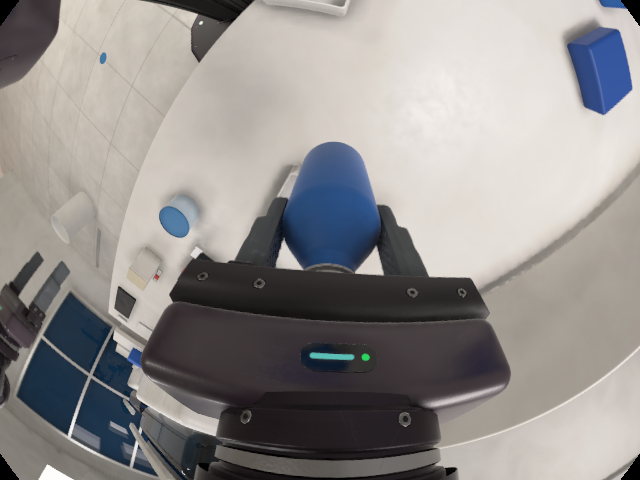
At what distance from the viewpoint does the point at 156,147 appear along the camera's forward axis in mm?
481

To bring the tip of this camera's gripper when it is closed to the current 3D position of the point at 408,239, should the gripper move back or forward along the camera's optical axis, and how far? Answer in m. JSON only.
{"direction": "back", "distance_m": 0.041}

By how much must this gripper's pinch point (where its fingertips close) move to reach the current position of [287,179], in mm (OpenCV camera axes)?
(-77, -110, 317)

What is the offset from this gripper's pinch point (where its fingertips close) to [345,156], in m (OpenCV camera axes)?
(0.011, -0.044, 0.004)

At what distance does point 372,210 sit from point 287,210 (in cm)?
4.8

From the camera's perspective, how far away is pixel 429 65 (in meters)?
0.337

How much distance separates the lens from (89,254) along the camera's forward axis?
7.687 feet

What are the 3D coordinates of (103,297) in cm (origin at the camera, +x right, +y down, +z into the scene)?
(-353.7, 93.9, 252.7)

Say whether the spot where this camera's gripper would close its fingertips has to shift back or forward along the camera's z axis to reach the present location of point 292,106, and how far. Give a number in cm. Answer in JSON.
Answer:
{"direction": "forward", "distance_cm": 26.1}

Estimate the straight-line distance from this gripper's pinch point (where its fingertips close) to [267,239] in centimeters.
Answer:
6.2

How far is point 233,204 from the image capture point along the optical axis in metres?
0.587

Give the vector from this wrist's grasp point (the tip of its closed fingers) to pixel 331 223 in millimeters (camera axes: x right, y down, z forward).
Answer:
(-2, 11, -48)

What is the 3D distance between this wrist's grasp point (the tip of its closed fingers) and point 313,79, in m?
0.374

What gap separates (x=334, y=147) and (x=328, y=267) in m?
0.122

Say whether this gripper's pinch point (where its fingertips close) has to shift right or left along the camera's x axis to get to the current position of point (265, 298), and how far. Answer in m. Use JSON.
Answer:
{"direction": "left", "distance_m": 0.025}

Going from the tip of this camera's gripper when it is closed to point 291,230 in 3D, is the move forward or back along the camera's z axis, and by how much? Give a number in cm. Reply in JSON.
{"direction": "back", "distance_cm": 3.6}

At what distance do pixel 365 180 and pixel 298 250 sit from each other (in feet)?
0.226

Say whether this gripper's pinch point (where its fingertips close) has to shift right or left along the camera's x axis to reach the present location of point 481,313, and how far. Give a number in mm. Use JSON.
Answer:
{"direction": "right", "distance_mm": 47}

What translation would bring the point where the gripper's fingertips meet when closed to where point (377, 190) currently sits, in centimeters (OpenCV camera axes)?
(12.9, -9.9, 37.1)

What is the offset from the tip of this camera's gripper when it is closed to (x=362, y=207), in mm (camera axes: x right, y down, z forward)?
(15, 2, -40)
